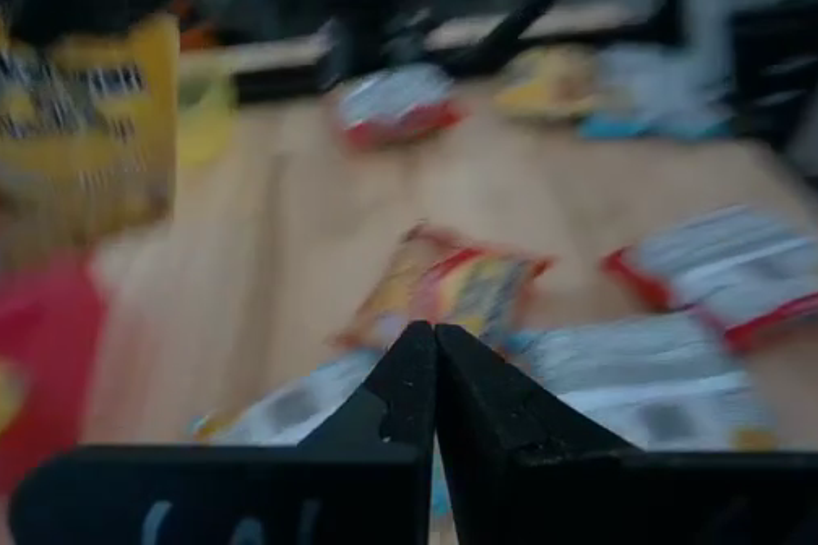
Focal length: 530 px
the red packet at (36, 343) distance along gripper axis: 20.9 cm
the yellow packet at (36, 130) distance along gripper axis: 15.3 cm
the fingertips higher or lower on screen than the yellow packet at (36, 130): lower
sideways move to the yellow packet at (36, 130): 17.7 cm left
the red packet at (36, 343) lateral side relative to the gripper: left
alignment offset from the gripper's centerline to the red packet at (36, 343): 24.7 cm left, 11.5 cm down
